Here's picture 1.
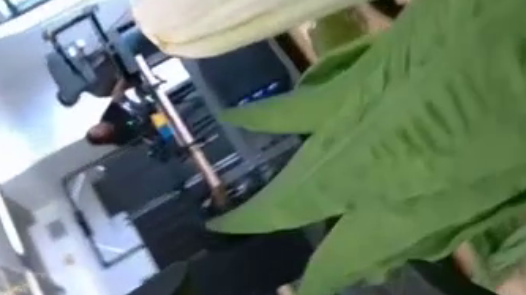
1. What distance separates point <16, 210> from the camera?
432cm
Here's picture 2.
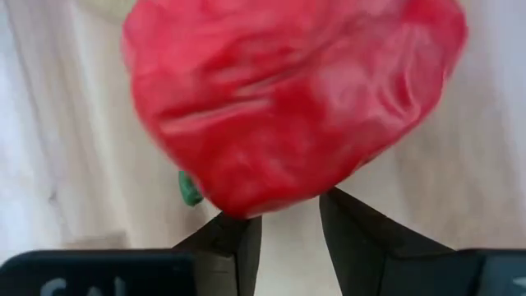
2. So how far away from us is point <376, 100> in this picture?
7cm
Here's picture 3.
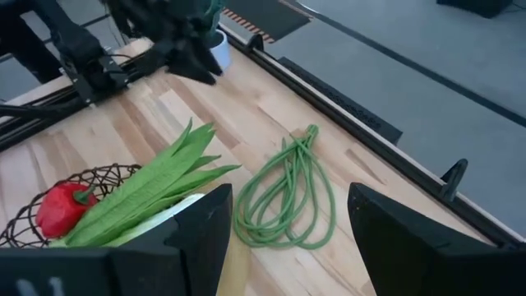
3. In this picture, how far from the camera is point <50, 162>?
61cm
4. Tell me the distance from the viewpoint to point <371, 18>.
240cm
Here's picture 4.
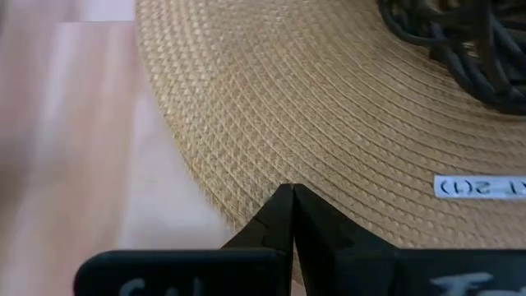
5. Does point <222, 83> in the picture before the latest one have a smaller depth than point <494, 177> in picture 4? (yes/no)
No
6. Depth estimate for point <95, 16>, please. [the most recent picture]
12cm
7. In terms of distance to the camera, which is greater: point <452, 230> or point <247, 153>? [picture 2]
Point <452, 230>
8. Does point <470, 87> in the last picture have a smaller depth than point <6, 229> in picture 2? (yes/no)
Yes
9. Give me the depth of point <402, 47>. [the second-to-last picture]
214cm
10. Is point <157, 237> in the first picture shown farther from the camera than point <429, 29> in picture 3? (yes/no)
Yes
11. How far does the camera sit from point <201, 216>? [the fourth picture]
10cm
